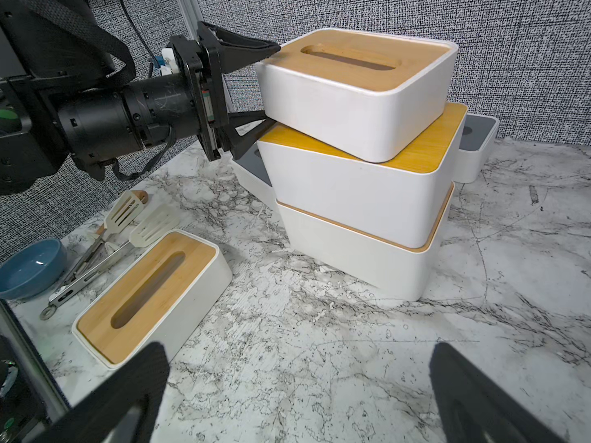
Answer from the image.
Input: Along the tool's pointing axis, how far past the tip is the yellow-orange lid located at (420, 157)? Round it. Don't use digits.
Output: seventeen centimetres
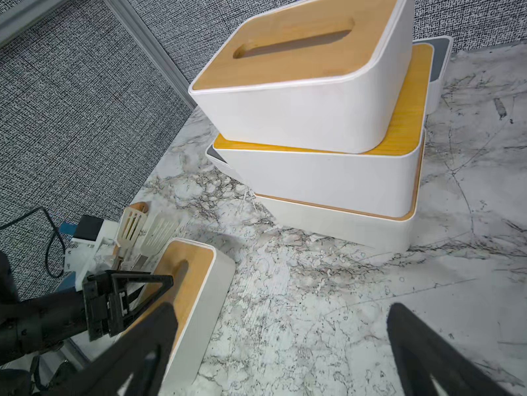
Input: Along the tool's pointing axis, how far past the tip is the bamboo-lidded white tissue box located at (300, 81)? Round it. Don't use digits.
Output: nine centimetres
